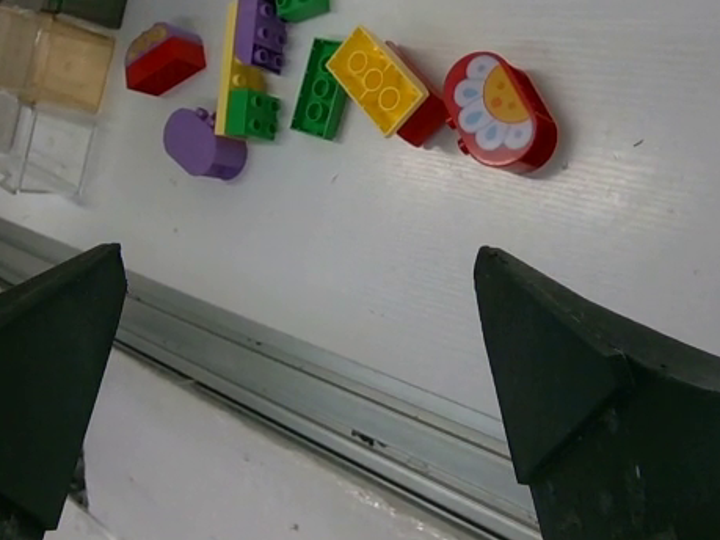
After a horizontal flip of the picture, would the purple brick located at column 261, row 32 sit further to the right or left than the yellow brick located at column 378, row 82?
right

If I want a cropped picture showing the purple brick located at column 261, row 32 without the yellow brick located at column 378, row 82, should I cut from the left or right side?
right

